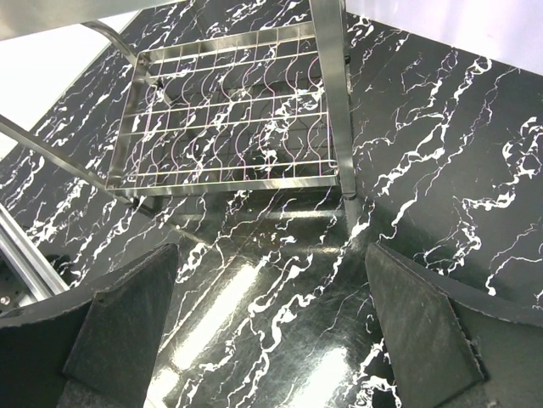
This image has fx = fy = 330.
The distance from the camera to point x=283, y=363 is 0.44 m.
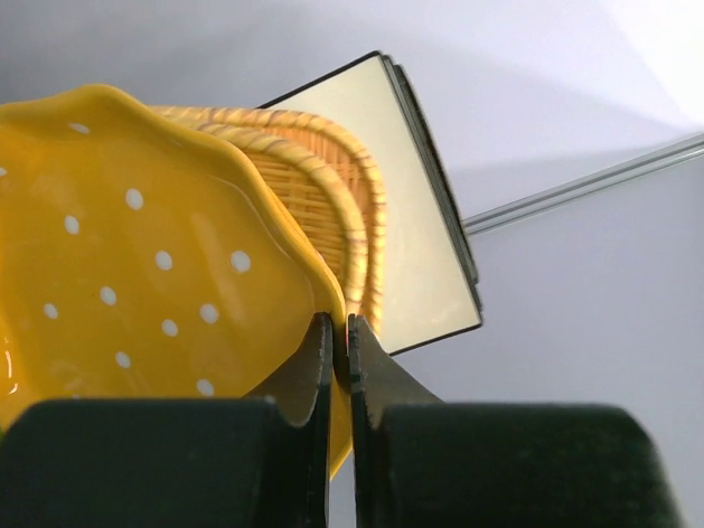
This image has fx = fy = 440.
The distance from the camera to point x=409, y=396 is 0.08 m.
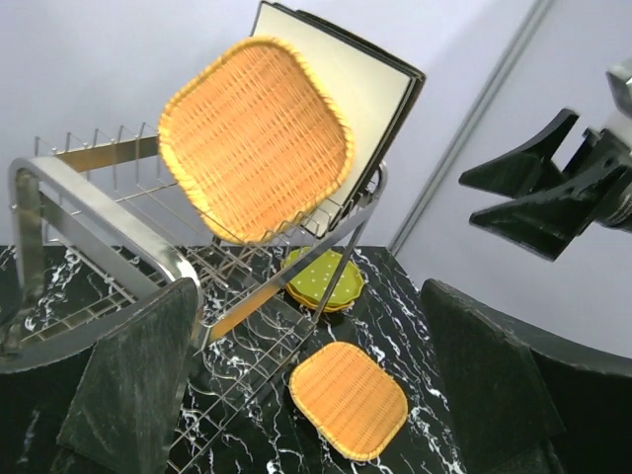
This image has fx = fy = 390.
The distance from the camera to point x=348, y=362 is 0.74 m.
